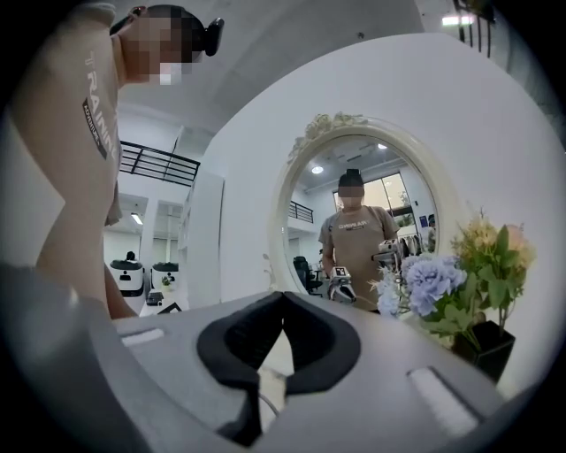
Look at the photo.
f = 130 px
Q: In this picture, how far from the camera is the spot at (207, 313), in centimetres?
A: 6.2 cm
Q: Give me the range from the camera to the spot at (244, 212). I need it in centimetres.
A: 77.5 cm
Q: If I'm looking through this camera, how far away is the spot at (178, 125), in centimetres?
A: 303.6 cm
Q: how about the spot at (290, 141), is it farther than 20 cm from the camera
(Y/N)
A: Y
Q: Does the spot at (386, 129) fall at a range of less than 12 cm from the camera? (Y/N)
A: N
